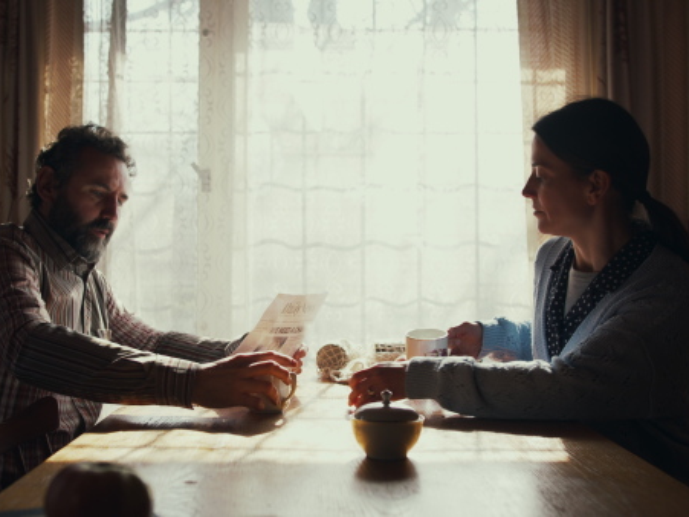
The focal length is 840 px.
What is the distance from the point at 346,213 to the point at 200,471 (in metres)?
2.02

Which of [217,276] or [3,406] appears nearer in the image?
[3,406]

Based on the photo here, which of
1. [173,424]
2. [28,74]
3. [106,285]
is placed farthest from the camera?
[28,74]

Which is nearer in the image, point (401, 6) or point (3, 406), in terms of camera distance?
point (3, 406)

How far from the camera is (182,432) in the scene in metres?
1.57

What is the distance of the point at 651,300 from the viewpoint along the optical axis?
1716 millimetres

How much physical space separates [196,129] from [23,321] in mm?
1616

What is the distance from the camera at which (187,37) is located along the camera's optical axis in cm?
321

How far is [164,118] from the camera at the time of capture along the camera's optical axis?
3.21 metres

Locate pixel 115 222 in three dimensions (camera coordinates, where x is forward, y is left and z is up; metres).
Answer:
(2.26, 0.63, 0.10)

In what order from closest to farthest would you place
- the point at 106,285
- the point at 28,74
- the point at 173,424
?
the point at 173,424
the point at 106,285
the point at 28,74

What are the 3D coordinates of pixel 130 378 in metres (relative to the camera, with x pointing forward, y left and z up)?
(1.65, 0.43, -0.24)

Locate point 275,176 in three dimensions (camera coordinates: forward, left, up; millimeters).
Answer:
(3224, 266, 316)

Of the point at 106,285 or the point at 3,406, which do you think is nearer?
the point at 3,406

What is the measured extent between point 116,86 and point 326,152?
33.3 inches

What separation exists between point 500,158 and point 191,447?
214 centimetres

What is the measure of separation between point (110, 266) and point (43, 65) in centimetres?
82

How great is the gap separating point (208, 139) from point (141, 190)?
1.07 ft

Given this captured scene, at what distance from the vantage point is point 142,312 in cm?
320

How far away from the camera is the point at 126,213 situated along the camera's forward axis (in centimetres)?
318

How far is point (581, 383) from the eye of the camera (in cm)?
161

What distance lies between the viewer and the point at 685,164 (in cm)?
326

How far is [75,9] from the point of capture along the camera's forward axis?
3.18 m
